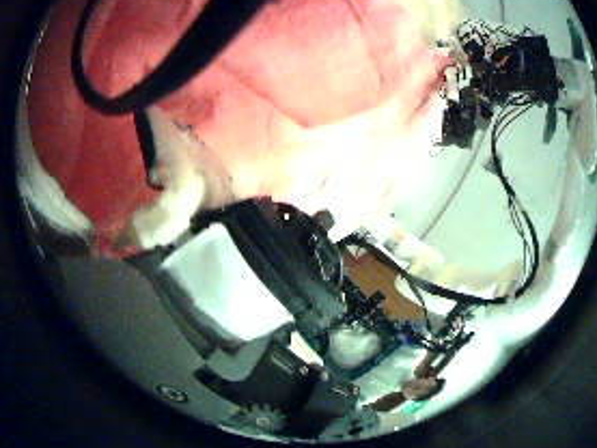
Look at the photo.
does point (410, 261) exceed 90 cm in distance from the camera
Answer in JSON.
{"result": false}
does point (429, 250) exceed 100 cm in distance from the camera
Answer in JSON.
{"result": false}
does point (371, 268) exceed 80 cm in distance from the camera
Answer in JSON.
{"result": true}
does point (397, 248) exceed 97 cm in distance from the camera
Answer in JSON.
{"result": false}
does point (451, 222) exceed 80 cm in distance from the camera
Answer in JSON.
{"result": true}
